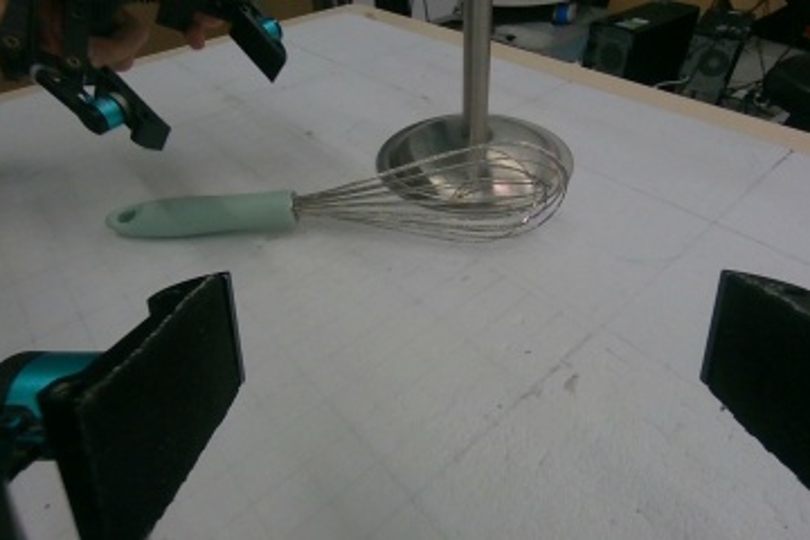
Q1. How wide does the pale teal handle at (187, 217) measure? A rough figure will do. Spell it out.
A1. Twenty-four millimetres

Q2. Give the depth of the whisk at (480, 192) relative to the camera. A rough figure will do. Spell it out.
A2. Three hundred thirty-four millimetres

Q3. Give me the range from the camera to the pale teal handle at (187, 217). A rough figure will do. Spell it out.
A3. Three hundred five millimetres

